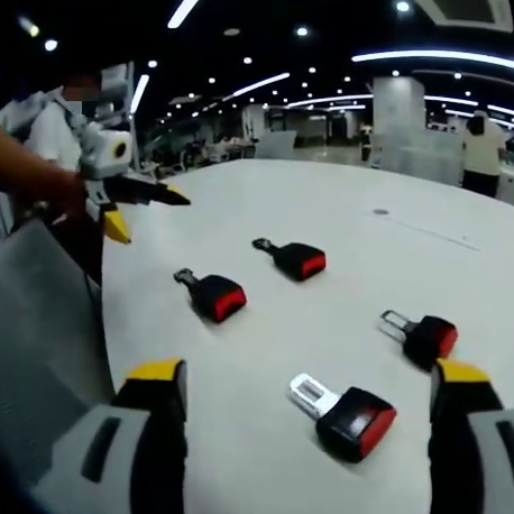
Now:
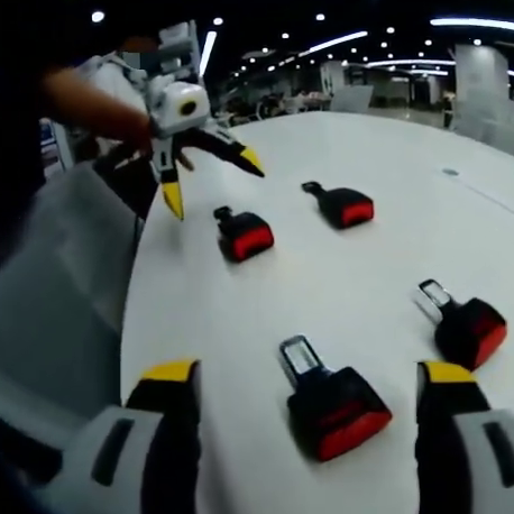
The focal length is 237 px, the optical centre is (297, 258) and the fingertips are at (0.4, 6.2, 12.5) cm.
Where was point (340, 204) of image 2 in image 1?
[297, 259]
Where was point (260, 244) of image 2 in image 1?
[236, 303]
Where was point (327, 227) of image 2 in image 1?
[287, 280]
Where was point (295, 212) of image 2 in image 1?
[254, 269]
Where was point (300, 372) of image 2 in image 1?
[313, 402]
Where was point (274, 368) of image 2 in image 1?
[290, 408]
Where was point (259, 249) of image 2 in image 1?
[235, 309]
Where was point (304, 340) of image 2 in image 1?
[307, 376]
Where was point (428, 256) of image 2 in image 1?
[379, 291]
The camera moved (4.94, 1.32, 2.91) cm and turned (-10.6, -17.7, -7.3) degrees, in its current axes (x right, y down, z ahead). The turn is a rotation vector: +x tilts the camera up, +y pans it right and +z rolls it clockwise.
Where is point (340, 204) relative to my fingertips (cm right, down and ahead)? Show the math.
Match in image 1: (297, 259)
Lens distortion: small
Without the rotation = (297, 259) rotated by (10.6, 17.7, 7.3) degrees = (376, 218)
Shift in x = 376 - 340 = 36 px
Pixels from centre = 376 - 297 = 79 px
Depth = (focal length * move right - pixels from centre * move ahead) / shift = (237 * 4.94 - 79 * 2.91) / 36 = (1170.78 - 229.89) / 36 = 940.89 / 36 = 26.1 cm
Right of the camera ≈ 4.9 cm
Down from the camera ≈ -6.2 cm
From the fingertips = (right, down, depth) - fingertips = (4.9, -6.2, 26.1) - (0.4, 6.2, 12.5) = (4.5, -12.4, 13.6) cm
Would closing now pinch that exact spot? no
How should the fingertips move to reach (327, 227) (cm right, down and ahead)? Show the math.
Match in image 1: (287, 280)
Lens distortion: small
Without the rotation = (287, 280) rotated by (10.6, 17.7, 7.3) degrees = (362, 239)
Shift in x = 362 - 327 = 35 px
Pixels from centre = 362 - 297 = 65 px
Depth = (focal length * move right - pixels from centre * move ahead) / shift = (237 * 4.94 - 65 * 2.91) / 35 = (1170.78 - 189.15) / 35 = 981.63 / 35 = 28.0 cm
Right of the camera = (x - centre x) * depth / focal length = (327 - 297) * 28.0 / 237 = 3.5 cm
Down from the camera = (y - centre y) * depth / focal length = (227 - 258) * 28.0 / 237 = -3.7 cm
From the fingertips = (right, down, depth) - fingertips = (3.5, -3.7, 28.0) - (0.4, 6.2, 12.5) = (3.1, -9.9, 15.5) cm
Would closing now pinch that exact spot? no
